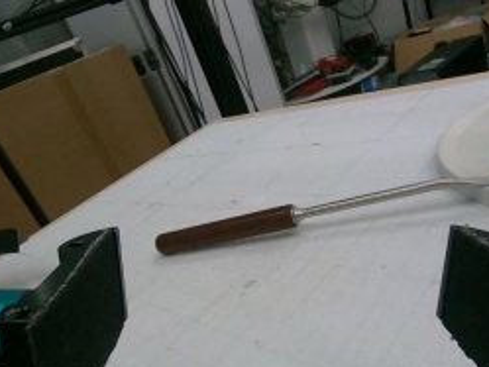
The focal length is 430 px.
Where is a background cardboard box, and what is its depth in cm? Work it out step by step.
Position in the image: (71, 126)
Endpoints: (4, 165), (146, 94)
Span in the image = √((146 − 4)² + (165 − 94)²) = 159 px
Real span ≈ 75.2 cm
Depth = focal length × real span / span in the image = 430 × 75.2 / 159 = 203.4 cm
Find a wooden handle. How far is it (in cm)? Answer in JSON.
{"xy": [268, 220], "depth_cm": 30.4}
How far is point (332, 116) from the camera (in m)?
0.516
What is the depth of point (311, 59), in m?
3.057
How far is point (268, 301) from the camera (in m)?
0.251
